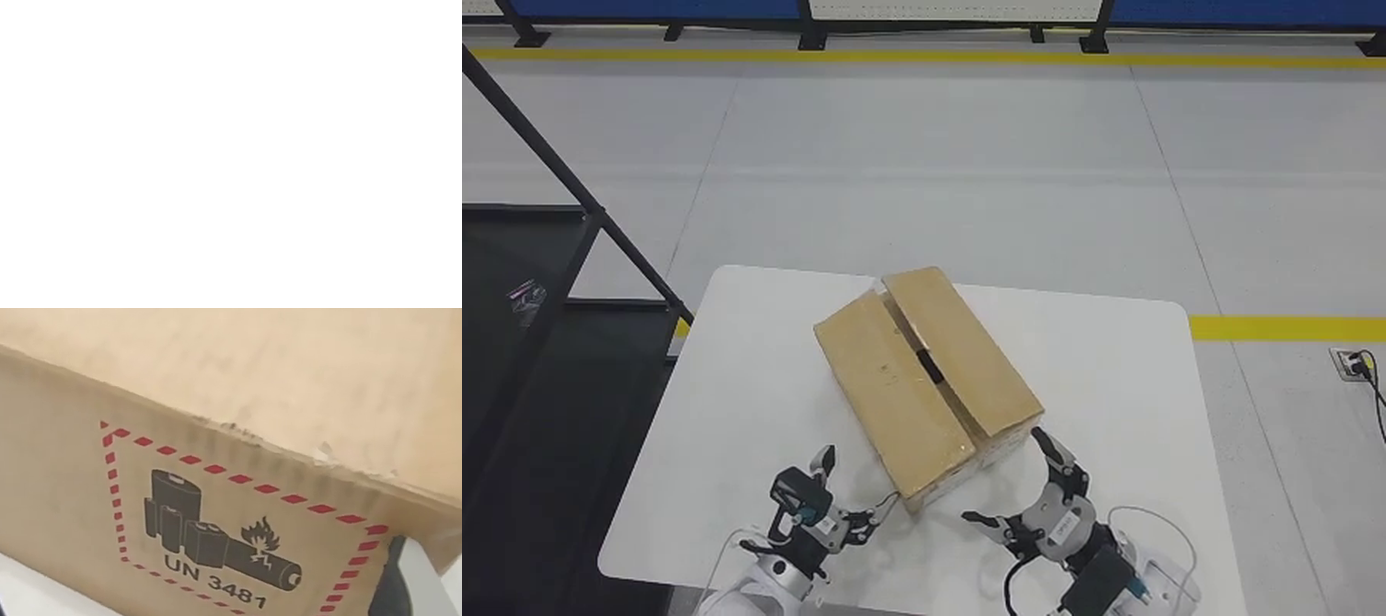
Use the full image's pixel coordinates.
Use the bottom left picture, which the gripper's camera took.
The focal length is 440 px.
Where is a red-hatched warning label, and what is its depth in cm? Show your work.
Pixel: (223, 547)
Endpoints: (109, 495), (351, 585)
Apparent span = √((351 − 109)² + (585 − 495)²) = 258 px
True span ≈ 9.3 cm
Depth = focal length × true span ÷ apparent span = 440 × 9.3 ÷ 258 = 15.9 cm
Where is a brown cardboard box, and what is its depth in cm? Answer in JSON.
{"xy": [169, 334], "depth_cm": 14.0}
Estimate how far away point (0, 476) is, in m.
0.197
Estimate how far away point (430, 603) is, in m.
0.098
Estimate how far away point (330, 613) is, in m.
0.169
